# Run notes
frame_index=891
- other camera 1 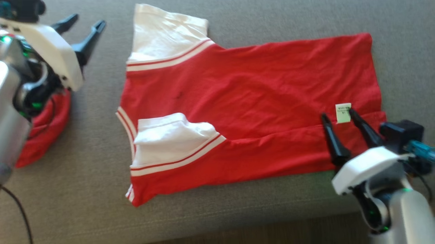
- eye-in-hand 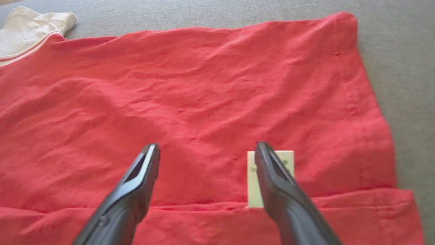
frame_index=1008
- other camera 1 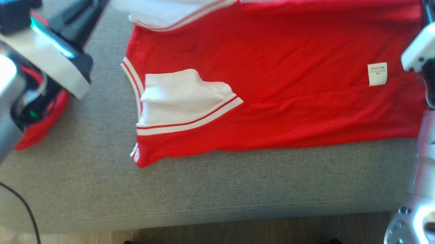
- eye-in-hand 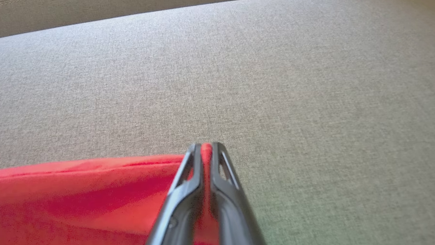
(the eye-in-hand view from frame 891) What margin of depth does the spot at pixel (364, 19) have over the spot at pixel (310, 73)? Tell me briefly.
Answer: About 35 mm.
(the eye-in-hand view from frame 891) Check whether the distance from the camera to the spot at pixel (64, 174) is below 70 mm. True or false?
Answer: false
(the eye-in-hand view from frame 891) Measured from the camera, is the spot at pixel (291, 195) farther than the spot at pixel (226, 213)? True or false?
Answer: false
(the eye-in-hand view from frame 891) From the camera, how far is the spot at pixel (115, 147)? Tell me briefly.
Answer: Somewhere near 172 mm.
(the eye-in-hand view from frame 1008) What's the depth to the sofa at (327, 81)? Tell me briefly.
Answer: Roughly 177 mm from the viewpoint.
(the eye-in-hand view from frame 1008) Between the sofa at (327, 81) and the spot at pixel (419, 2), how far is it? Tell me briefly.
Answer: roughly 154 mm
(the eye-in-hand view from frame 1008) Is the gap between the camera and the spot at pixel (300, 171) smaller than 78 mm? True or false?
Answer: false
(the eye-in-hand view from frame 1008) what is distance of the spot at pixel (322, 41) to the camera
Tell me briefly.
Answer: 202 mm from the camera.
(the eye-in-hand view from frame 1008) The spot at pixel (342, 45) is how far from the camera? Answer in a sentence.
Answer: The camera is 199 mm from the spot at pixel (342, 45).
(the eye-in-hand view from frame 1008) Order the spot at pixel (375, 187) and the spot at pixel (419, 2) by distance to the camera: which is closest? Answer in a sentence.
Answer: It looks like the spot at pixel (375, 187) is nearer.
